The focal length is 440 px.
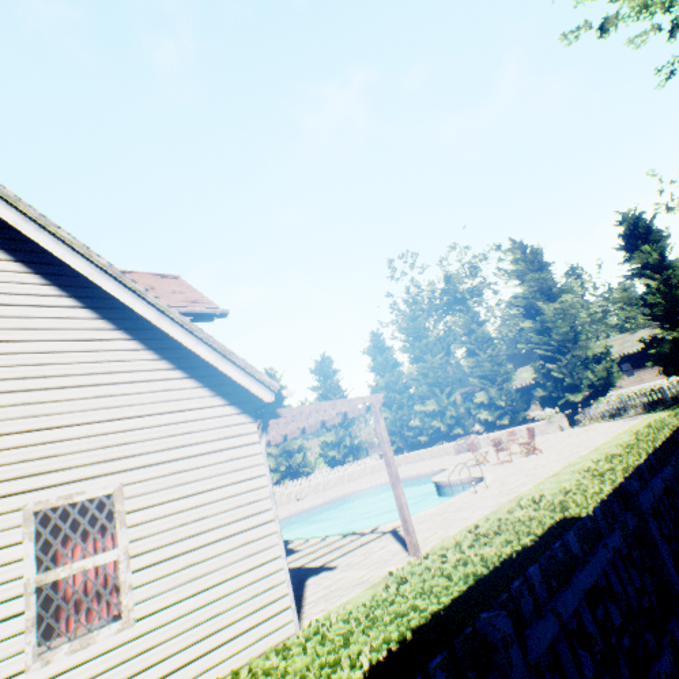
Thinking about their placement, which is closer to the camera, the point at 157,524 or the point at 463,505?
the point at 157,524

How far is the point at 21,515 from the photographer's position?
16.3ft

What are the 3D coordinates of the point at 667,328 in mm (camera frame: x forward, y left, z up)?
(26318, -19989, 733)

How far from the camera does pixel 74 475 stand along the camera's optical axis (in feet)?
17.7

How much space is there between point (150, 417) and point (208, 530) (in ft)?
5.73

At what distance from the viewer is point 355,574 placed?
28.5 ft

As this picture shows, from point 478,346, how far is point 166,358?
100ft

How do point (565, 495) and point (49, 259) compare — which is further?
point (565, 495)

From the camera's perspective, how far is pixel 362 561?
9.57 meters

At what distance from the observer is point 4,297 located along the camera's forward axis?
5507 mm

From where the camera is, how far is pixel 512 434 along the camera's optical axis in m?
21.9

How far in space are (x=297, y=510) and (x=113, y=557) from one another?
20199mm

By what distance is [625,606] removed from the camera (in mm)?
3282

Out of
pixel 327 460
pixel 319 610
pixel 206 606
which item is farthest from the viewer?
pixel 327 460

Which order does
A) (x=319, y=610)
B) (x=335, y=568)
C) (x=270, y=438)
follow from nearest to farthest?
1. (x=319, y=610)
2. (x=335, y=568)
3. (x=270, y=438)

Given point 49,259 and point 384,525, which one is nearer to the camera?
point 49,259

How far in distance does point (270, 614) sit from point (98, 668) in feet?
7.09

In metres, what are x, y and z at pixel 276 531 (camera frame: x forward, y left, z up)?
(6.90, 0.94, -2.88)

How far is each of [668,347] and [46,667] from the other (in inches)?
1229

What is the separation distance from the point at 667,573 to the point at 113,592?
5.90 meters

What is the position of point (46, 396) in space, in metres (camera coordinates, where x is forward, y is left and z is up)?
(5.48, 3.59, -0.68)

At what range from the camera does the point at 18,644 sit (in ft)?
15.3

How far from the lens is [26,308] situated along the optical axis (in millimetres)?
5626
